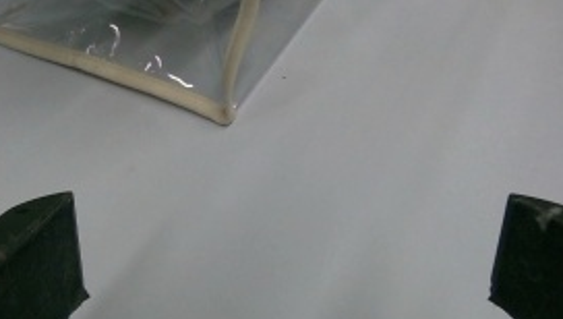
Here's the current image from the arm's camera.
What is the depth value of the surface at (408, 108), in cm? Answer in JSON.
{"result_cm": 28.1}
How far do you reckon the surface at (539, 19) is from the surface at (408, 108), in cm? Answer in JSON.
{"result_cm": 14.7}
Find which of the surface at (276, 75) and the surface at (539, 19) lies farther from the camera. Answer in JSON.
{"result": "surface at (539, 19)"}
which of the surface at (559, 65) and the surface at (294, 307) does the camera see from farther away
Answer in JSON.
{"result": "surface at (559, 65)"}
